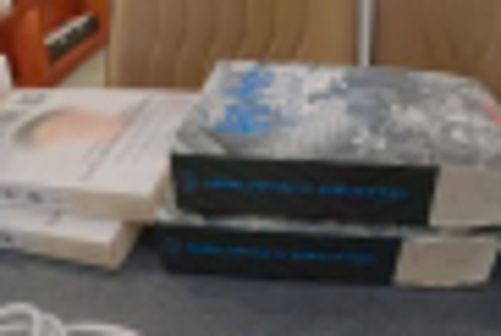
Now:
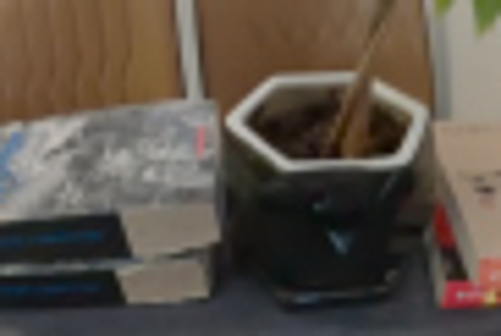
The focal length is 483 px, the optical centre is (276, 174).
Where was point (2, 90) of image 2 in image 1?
[149, 50]
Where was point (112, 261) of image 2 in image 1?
[402, 228]
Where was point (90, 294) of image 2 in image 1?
[355, 267]
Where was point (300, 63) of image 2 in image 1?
hidden
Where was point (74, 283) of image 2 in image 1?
[339, 251]
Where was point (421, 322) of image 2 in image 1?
out of view
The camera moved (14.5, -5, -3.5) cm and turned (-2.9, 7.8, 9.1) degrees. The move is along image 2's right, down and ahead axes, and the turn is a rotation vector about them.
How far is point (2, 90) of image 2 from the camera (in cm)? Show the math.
In image 1: (149, 50)
Lens distortion: too large to triangulate
Estimated depth ≈ 76.0 cm
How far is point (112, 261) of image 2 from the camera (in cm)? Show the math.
In image 1: (402, 228)
Lens distortion: too large to triangulate
Estimated depth ≈ 30.6 cm
